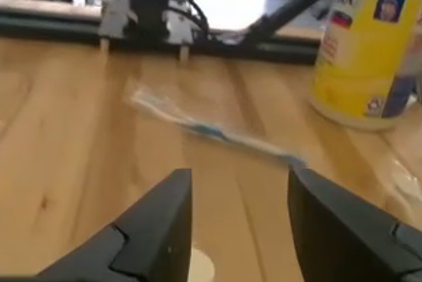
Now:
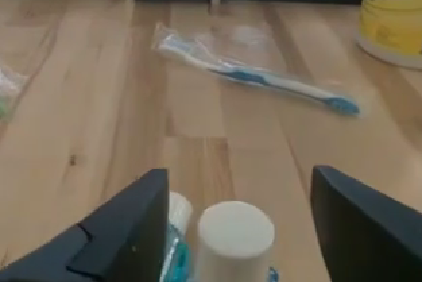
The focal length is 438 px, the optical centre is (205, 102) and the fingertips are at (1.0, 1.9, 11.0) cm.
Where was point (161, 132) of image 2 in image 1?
[127, 181]
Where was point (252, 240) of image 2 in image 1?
[199, 278]
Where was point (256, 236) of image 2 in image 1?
[202, 275]
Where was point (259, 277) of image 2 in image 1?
out of view
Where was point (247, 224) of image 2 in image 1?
[195, 266]
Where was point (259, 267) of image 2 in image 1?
out of view
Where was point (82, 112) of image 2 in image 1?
[55, 159]
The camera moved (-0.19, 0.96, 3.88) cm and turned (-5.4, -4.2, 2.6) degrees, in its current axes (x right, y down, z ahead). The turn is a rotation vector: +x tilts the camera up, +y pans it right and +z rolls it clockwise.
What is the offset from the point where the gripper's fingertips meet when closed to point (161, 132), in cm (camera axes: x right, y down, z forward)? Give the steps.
Match in image 1: (127, 181)
Lens distortion: small
With the camera's turn undone = (127, 181) rotated by (5.4, 4.2, -2.6) degrees = (163, 141)
Disparity in y = 141 - 132 = 9 px, too small to triangulate
Estimated depth ≈ 31.2 cm
Right of the camera = (x - centre x) · depth / focal length = (161 - 205) · 31.2 / 438 = -3.1 cm
Down from the camera = (y - centre y) · depth / focal length = (132 - 102) · 31.2 / 438 = 2.1 cm
From the fingertips = (right, down, depth) - fingertips = (-3.1, 2.1, 31.2) - (1.0, 1.9, 11.0) = (-4.1, 0.2, 20.2) cm
Between the fingers? no
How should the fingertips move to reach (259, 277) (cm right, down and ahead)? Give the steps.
Match in image 1: out of view, so can't triangulate
Estimated depth ≈ 12.4 cm
Right of the camera = (x - centre x) · depth / focal length = (259 - 205) · 12.4 / 438 = 1.5 cm
Down from the camera = (y - centre y) · depth / focal length = (277 - 102) · 12.4 / 438 = 5.0 cm
From the fingertips = (right, down, depth) - fingertips = (1.5, 5.0, 12.4) - (1.0, 1.9, 11.0) = (0.5, 3.1, 1.4) cm
Between the fingers? no
